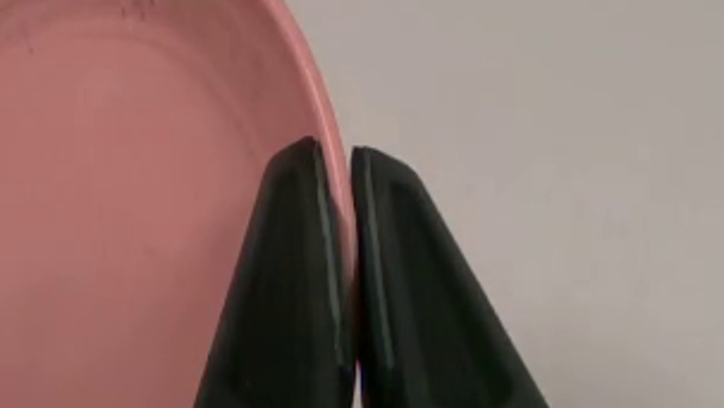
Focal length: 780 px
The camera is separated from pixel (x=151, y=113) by 158mm.
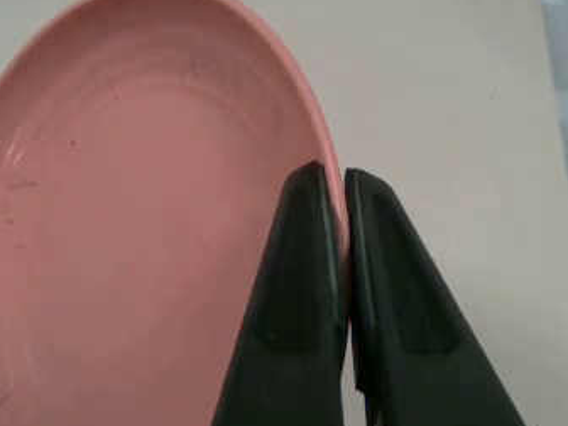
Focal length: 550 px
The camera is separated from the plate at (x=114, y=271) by 183mm.
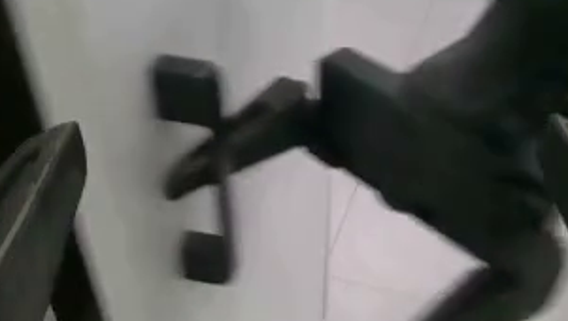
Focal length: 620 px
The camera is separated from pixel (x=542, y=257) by 217mm.
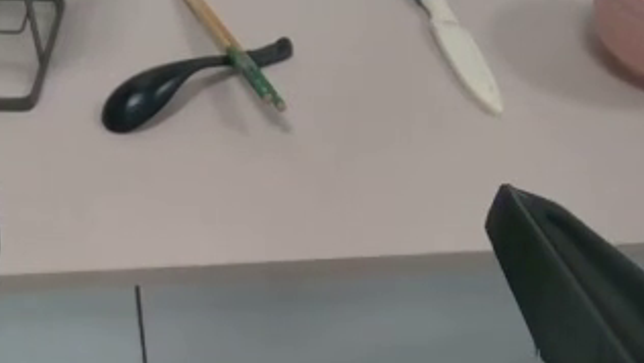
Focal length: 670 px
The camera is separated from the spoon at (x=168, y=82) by 448mm.
